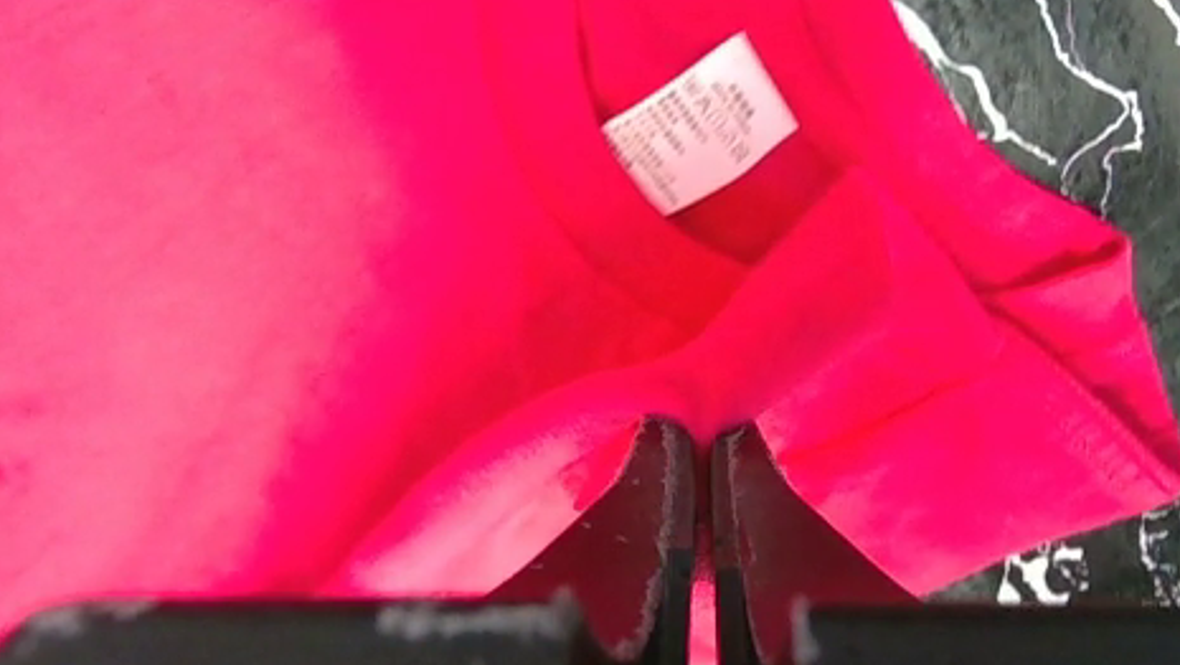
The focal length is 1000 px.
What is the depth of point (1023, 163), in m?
0.21
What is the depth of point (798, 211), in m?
0.21
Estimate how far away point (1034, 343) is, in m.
0.22
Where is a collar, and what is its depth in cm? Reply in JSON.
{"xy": [655, 224], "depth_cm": 21.3}
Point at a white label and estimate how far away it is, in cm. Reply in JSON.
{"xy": [699, 123], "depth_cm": 20.2}
